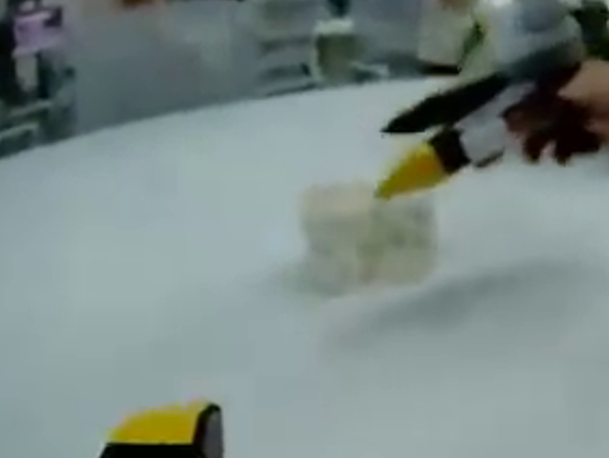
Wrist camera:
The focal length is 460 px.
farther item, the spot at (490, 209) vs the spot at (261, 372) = the spot at (490, 209)
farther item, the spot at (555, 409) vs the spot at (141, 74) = the spot at (141, 74)
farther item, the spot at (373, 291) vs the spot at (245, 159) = the spot at (245, 159)
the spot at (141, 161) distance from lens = 77.0 cm
